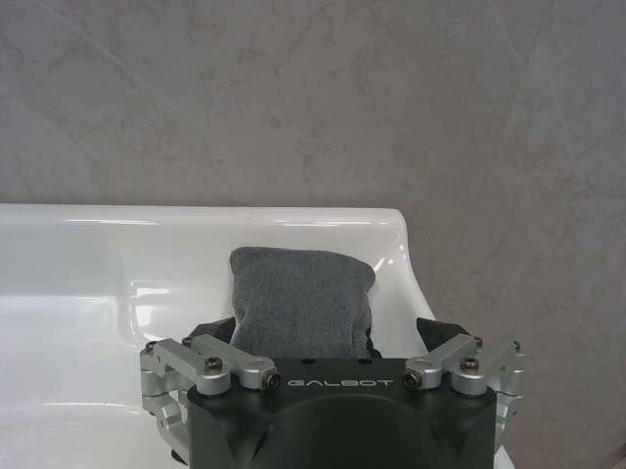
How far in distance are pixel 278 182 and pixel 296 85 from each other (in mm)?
73

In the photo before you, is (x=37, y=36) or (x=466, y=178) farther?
(x=466, y=178)

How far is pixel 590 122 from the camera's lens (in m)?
0.30

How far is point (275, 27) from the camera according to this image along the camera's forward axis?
0.23 m

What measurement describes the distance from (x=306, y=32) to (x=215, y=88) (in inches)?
2.69

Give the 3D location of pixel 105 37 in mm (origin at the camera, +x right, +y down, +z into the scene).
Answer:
(-119, -118, 222)

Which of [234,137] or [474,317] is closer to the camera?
[234,137]

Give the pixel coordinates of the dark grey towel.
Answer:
(300,292)

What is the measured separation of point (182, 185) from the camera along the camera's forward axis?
0.28 metres

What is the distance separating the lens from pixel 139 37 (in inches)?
8.85

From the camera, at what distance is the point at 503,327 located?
0.43m

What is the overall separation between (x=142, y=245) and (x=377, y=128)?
0.629 ft

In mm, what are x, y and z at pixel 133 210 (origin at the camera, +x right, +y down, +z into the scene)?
(-126, -19, 277)

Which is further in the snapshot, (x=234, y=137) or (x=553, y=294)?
(x=553, y=294)

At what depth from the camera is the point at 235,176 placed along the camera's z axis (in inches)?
11.20

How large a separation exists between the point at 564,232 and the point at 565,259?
0.123 feet

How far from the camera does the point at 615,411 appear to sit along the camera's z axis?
55.9 cm

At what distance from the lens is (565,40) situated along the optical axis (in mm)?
260
